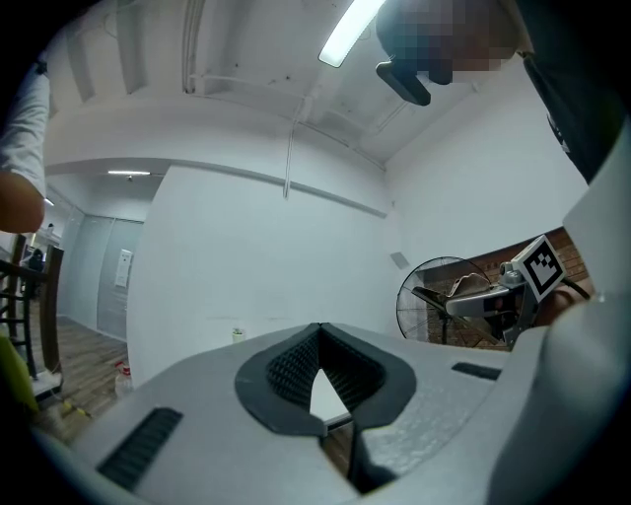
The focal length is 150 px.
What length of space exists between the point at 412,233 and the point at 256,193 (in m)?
1.646

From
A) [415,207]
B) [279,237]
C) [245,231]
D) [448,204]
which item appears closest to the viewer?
[245,231]

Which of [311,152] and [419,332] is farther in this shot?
[311,152]

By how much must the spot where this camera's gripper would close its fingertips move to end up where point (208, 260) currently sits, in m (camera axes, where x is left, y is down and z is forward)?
(0.696, 0.010, 0.726)

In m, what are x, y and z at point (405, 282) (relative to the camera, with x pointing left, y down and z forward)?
(-0.754, 0.265, 1.122)

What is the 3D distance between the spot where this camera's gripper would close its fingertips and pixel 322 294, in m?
1.038

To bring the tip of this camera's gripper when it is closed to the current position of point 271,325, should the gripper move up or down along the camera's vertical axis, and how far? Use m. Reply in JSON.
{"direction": "down", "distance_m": 0.437}

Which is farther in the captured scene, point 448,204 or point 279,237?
point 448,204

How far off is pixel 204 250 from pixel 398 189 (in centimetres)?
220.2

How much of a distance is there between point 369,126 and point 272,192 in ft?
5.411

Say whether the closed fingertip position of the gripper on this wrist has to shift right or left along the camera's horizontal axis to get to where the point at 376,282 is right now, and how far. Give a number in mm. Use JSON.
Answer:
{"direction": "right", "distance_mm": 582}

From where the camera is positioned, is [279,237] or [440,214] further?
[440,214]

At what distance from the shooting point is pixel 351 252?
4.399 ft

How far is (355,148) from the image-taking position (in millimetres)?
1772

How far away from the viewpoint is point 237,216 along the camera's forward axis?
3.258 ft

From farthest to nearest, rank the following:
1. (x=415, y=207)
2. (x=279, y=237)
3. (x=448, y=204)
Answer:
(x=415, y=207) → (x=448, y=204) → (x=279, y=237)

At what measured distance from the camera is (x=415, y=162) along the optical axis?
5.160 feet

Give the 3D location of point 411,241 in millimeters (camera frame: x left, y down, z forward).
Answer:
(-1085, -111, 1512)

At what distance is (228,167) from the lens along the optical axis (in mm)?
1002

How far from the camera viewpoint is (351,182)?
1552 mm

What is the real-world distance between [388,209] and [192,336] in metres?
2.228

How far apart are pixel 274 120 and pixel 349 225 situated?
1.490 meters

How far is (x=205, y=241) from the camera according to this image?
855mm

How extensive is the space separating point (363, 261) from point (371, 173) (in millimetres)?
1270

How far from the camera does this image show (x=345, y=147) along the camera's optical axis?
5.652 ft

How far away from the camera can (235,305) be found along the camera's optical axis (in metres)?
0.836

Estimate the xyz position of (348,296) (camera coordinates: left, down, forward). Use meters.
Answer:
(-0.275, 0.381, 1.199)
